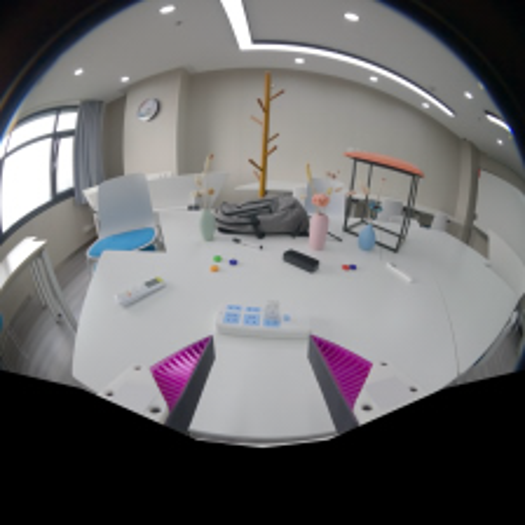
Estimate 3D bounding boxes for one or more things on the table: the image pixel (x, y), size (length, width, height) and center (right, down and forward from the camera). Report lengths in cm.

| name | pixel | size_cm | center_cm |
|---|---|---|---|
| white power strip | [240, 319] | [21.0, 7.1, 5.6] | [0.0, 13.1, 45.7] |

